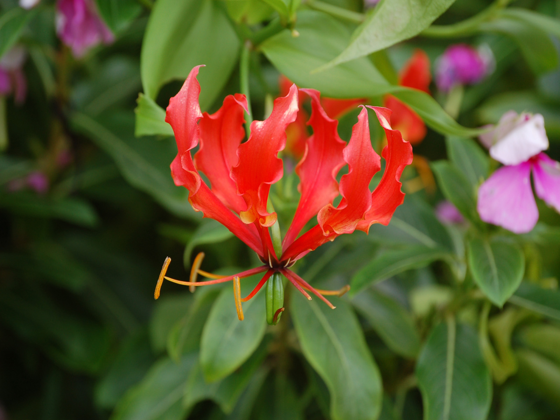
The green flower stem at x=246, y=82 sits twenty-four centimetres from the camera.
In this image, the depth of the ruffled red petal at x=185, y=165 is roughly nineteen centimetres.
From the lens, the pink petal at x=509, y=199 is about twenty-five centimetres away.
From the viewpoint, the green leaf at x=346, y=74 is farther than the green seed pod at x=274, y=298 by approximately three centimetres.
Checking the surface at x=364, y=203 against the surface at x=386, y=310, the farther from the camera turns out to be the surface at x=386, y=310.
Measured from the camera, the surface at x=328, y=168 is twenty-one centimetres away.
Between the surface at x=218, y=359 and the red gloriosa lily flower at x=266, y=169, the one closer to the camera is the red gloriosa lily flower at x=266, y=169.
